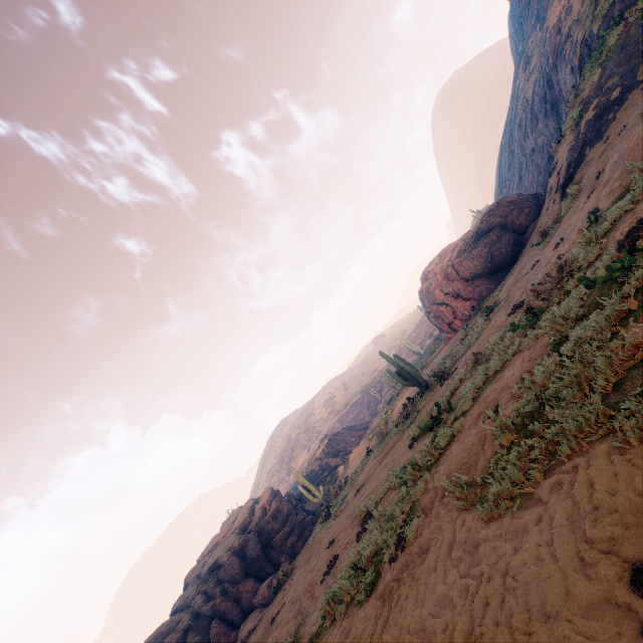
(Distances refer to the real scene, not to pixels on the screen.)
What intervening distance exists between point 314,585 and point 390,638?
21.8ft

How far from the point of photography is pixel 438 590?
3.65m

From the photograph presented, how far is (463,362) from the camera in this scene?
480 inches

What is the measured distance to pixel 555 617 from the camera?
2209mm

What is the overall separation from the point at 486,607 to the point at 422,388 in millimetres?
13321

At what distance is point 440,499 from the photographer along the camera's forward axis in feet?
17.9

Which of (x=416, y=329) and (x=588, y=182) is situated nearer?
(x=588, y=182)

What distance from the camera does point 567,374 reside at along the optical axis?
4.11 m

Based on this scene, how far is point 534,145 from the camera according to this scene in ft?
116

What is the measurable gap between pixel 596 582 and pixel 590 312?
429 centimetres

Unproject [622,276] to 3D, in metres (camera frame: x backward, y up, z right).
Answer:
(-4.68, 0.65, 4.38)

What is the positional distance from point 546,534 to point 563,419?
1336 mm

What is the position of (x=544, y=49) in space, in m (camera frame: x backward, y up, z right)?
(-30.08, 25.43, 20.82)

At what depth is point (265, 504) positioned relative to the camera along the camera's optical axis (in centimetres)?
2200

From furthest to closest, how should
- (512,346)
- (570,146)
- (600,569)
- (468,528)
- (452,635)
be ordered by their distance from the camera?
(570,146) → (512,346) → (468,528) → (452,635) → (600,569)

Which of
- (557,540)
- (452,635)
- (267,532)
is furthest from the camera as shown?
(267,532)

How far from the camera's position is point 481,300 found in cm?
2120

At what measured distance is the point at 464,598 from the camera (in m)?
3.17

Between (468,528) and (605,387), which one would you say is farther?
(468,528)

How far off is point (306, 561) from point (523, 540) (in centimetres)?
1320

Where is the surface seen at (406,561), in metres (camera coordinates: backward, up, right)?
(-4.98, -3.71, 1.31)

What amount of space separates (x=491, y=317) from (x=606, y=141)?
28.0 ft

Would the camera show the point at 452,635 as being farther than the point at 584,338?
No
